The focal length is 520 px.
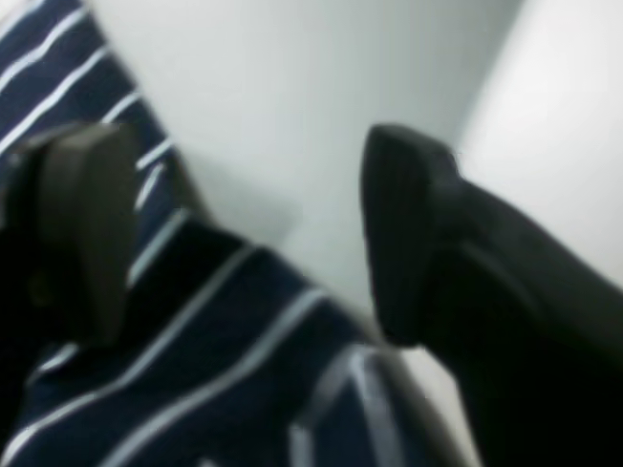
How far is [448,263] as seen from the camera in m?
0.081

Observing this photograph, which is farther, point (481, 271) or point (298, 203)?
point (298, 203)

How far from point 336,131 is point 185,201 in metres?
0.059

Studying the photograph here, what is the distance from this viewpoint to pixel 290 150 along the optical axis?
7.00 inches

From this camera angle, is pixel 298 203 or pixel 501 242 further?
pixel 298 203

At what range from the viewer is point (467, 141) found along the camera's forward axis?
166 mm

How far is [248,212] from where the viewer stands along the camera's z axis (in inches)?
7.02

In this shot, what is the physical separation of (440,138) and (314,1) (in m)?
0.069

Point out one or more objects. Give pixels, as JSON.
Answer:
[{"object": "shirt", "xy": [204, 382]}]

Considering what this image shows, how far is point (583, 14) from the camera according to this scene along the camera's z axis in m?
0.165

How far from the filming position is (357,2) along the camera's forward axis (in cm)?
18.2

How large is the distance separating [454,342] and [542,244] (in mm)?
19

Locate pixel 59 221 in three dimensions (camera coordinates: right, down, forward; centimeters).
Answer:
(-4.0, -0.2, 7.8)

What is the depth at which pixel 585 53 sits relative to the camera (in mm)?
163

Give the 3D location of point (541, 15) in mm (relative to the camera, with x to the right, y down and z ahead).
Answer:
(70, -68, 167)

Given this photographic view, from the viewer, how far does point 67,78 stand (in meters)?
0.207

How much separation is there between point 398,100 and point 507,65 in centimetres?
3.4
